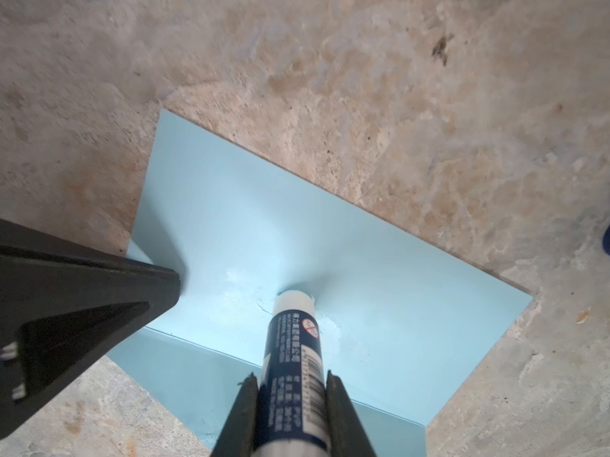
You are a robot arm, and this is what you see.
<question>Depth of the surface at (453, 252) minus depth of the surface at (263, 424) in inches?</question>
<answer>Just about 3.0 inches.</answer>
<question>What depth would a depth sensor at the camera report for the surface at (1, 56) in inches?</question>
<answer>The surface at (1, 56) sits about 4.2 inches away.</answer>
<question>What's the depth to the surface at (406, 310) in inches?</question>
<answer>Looks like 6.1 inches.</answer>
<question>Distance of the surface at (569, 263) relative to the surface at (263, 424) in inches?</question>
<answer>Around 7.4 inches, point to point.</answer>
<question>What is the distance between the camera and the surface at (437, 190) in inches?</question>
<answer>Looks like 5.4 inches.</answer>
